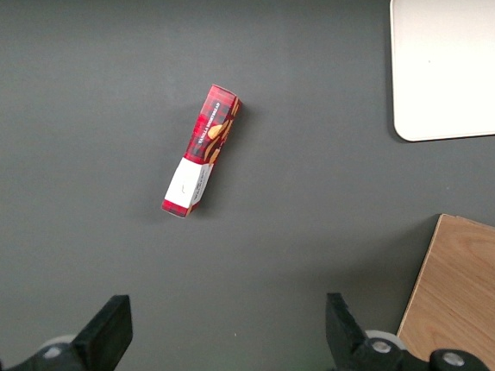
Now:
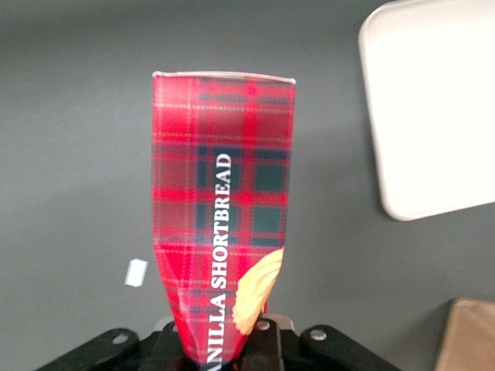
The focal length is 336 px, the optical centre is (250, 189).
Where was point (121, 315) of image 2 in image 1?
hidden
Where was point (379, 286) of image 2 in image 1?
[384, 191]
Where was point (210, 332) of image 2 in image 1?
moved
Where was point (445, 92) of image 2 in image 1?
[447, 49]
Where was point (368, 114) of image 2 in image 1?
[390, 59]
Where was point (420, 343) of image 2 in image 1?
[411, 244]
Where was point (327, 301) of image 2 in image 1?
[343, 198]
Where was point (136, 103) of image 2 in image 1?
[228, 31]
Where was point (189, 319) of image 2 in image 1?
moved
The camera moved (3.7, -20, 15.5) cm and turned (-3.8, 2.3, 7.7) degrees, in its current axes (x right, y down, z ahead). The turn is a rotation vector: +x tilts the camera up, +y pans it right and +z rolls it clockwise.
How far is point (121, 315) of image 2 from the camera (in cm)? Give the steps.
Match in image 1: hidden, so can't triangulate
Depth by eye ≈ 45.6 cm
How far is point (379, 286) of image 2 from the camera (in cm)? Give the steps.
Match in image 1: (384, 191)
Lens distortion: small
Without the rotation = (384, 191) rotated by (3.8, -2.3, -7.7) degrees = (367, 152)
Shift in y = 152 - 286 = -134 px
Pixels from centre = 152 - 189 = -37 px
Depth = (focal length · move down - pixels from centre · move ahead) / shift = (336 · (-20) - (-37) · 15.5) / (-134) = (-6720 - (-573.5)) / (-134) = -6146.5 / (-134) = 45.9 cm
